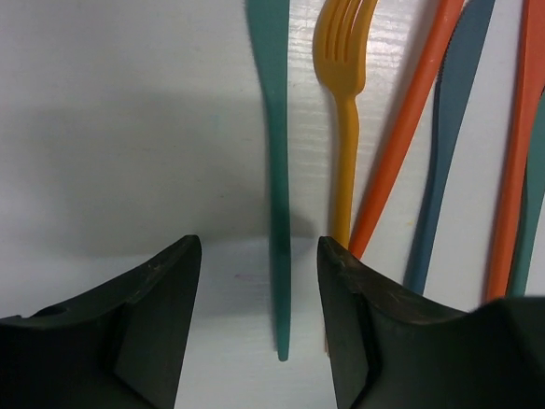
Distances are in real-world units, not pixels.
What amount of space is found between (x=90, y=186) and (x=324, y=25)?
0.340 ft

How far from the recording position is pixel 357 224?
15.8cm

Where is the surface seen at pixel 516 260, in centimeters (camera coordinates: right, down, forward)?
(12.0, 2.8, 17.7)

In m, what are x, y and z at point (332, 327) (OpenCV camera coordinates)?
(0.018, 0.037, 0.109)

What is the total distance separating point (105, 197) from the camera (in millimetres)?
142

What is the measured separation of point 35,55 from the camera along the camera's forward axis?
11.8 cm

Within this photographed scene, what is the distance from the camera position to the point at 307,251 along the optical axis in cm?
16.3

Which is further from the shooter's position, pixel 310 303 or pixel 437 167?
pixel 310 303

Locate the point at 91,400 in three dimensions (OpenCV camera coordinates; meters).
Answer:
(-0.033, 0.036, 0.066)

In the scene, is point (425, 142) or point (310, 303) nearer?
point (425, 142)

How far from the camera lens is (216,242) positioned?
0.512ft

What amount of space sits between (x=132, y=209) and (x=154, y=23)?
69 millimetres

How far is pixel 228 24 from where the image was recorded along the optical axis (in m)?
0.121

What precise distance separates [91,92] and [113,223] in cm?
5.1

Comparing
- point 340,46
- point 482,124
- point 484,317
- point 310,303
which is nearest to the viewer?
point 484,317

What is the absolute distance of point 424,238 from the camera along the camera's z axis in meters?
0.165

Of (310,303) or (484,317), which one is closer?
(484,317)

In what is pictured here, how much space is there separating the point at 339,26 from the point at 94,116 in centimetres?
9.0

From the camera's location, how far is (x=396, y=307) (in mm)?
75

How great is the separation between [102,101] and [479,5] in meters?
0.136

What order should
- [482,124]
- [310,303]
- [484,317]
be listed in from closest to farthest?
[484,317]
[482,124]
[310,303]

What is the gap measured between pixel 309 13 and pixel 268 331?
0.142 m

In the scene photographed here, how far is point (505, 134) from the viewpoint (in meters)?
0.149
